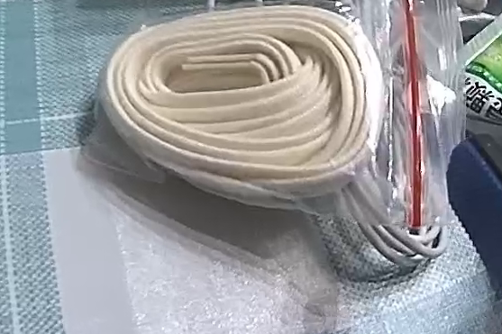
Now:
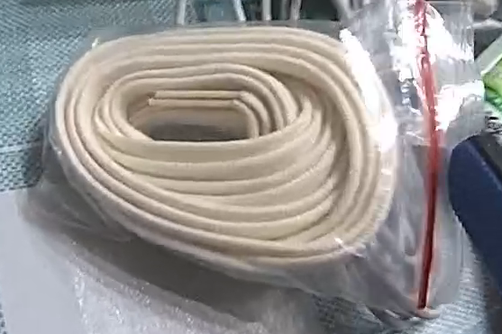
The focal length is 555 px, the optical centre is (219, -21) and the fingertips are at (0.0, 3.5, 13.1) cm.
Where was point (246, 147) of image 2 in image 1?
[257, 92]
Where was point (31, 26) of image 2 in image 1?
[86, 24]
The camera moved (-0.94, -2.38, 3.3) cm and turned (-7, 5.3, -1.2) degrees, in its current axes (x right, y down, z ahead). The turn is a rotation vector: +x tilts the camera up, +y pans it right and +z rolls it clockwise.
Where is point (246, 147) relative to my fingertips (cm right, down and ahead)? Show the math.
Same point in image 1: (257, 92)
Lens distortion: small
Corrected for the turn = (257, 92) rotated by (7, -5.3, 1.2) degrees = (204, 23)
Parallax in y = 23 - 147 = -124 px
Pixels from centre = 23 - (-21) = 44 px
Depth = (focal length · move down - pixels from centre · move ahead) / parallax = (555 · (-2.38) - 44 · 3.3) / (-124) = (-1320.9 - 145.2) / (-124) = -1466.1 / (-124) = 11.8 cm
Right of the camera = (x - centre x) · depth / focal length = (246 - 219) · 11.8 / 555 = 0.6 cm
Down from the camera = (y - centre y) · depth / focal length = (147 - (-21)) · 11.8 / 555 = 3.6 cm
From the fingertips = (right, down, depth) - fingertips = (0.6, 3.6, 11.8) - (0.0, 3.5, 13.1) = (0.6, 0.1, -1.3) cm
Between the fingers? yes
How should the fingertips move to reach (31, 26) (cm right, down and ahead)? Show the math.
Same point in image 1: (86, 24)
Lens distortion: small
Corrected for the turn = (86, 24) rotated by (7, -5.3, 1.2) degrees = (30, -47)
Parallax in y = -47 - 26 = -73 px
Pixels from centre = -47 - (-21) = -26 px
Depth = (focal length · move down - pixels from centre · move ahead) / parallax = (555 · (-2.38) - (-26) · 3.3) / (-73) = (-1320.9 - (-85.8)) / (-73) = -1235.1 / (-73) = 16.9 cm
Right of the camera ≈ -6.0 cm
Down from the camera ≈ 1.5 cm
From the fingertips = (right, down, depth) - fingertips = (-6.0, 1.5, 16.9) - (0.0, 3.5, 13.1) = (-6.0, -2.0, 3.8) cm
Between the fingers? no
